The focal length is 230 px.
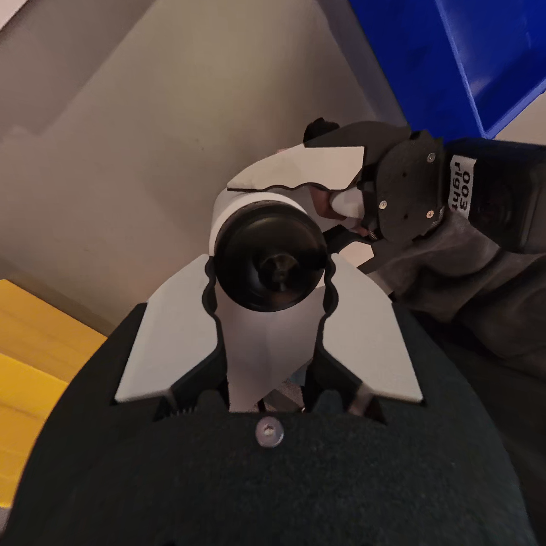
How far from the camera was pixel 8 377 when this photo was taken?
332mm

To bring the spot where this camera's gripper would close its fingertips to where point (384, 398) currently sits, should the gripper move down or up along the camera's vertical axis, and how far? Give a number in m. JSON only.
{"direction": "down", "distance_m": 0.042}

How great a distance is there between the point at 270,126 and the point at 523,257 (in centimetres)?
38.3

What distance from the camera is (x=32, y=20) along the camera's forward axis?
213mm

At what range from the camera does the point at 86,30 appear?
0.222 m

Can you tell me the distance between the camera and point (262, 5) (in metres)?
0.242

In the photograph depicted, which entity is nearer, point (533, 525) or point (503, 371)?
point (533, 525)

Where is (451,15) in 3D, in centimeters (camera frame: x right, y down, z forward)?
(21.8, -31.5, 28.0)

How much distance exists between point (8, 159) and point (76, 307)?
0.185 meters

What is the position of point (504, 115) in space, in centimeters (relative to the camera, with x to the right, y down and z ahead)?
(29.0, -19.7, 28.6)

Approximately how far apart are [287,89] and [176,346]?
32.0 cm

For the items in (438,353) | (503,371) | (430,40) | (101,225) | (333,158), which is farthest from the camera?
(503,371)

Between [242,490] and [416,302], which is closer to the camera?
[242,490]

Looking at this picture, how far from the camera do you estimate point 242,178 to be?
0.492 ft

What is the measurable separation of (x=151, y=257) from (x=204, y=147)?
159 mm

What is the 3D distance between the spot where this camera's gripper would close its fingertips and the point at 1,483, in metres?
0.478

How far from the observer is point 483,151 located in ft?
0.411

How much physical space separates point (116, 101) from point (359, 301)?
1.055ft

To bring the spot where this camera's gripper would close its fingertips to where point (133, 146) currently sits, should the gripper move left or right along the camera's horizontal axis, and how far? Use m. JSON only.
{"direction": "left", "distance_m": 0.160}

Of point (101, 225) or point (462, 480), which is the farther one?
point (101, 225)

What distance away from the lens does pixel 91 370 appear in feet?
0.214

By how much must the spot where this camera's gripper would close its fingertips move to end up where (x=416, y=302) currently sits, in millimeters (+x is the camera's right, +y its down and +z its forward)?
(264, 64, 275)

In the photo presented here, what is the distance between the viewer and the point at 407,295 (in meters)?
0.433

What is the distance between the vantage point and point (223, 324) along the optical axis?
0.376 m

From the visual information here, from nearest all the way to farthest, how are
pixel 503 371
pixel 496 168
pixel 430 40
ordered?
pixel 496 168 < pixel 430 40 < pixel 503 371

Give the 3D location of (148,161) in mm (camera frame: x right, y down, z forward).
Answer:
(-149, -133, 272)

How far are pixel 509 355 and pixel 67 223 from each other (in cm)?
65.1
